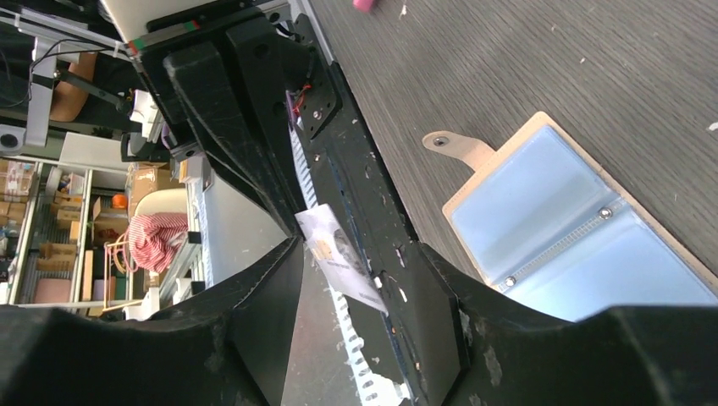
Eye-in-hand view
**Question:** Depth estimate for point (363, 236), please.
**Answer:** About 14.6 in

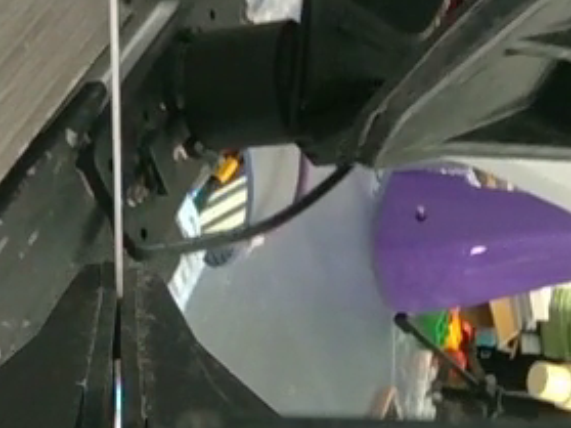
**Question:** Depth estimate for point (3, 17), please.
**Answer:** About 13.1 in

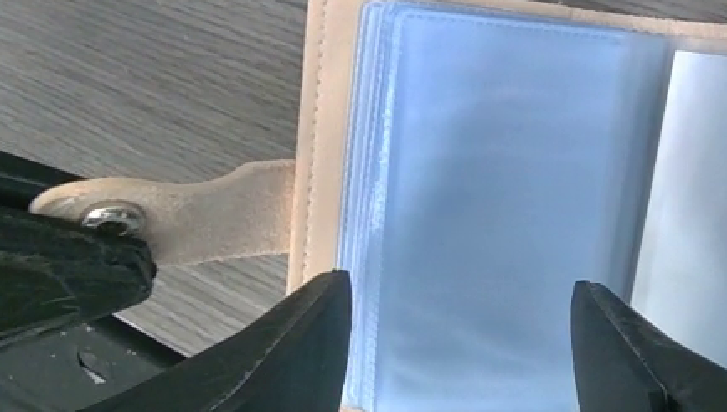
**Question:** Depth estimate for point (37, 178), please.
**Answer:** About 5.1 in

